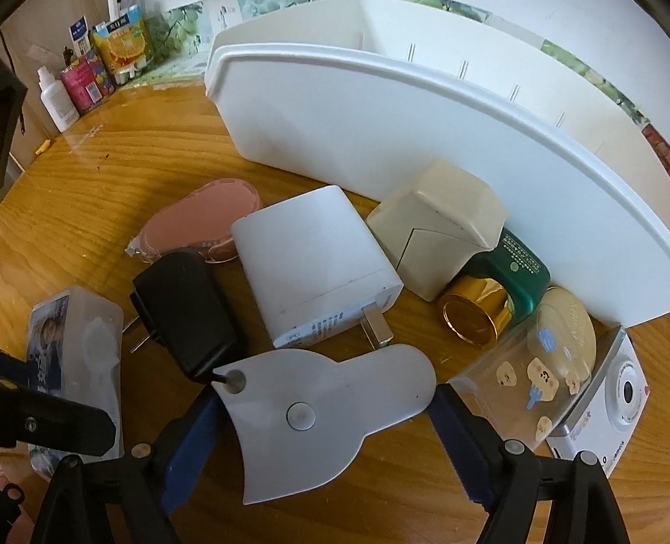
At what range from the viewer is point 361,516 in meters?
0.086

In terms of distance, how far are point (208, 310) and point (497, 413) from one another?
0.377ft

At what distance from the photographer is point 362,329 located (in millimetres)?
125

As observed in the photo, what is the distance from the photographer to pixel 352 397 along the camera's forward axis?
91mm

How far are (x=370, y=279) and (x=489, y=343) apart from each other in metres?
0.056

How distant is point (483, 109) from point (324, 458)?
0.133 meters

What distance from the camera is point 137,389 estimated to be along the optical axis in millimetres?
107

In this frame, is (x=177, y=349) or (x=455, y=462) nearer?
(x=455, y=462)

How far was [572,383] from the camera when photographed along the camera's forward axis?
0.283ft

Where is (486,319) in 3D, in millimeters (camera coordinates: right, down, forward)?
(58, 17, 100)

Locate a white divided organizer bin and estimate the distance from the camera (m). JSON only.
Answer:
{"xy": [396, 119], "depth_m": 0.105}

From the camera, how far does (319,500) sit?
0.294 feet

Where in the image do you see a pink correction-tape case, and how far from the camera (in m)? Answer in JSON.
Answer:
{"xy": [204, 217], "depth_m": 0.133}

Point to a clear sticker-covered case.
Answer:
[528,377]

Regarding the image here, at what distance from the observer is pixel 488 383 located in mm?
89

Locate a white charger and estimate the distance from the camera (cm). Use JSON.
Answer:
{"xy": [312, 264], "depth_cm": 10.6}

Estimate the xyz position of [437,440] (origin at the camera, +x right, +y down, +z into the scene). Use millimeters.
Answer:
(44, 70, 102)

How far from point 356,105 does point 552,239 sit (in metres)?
0.108

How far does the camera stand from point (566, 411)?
0.081 metres

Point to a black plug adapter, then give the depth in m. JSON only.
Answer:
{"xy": [185, 306], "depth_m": 0.103}

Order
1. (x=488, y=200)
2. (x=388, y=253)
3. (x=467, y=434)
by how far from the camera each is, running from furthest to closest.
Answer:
(x=388, y=253) → (x=488, y=200) → (x=467, y=434)

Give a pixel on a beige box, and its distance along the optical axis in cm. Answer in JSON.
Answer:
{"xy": [443, 227], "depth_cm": 9.3}

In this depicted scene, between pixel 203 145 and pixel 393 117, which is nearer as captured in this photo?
pixel 393 117
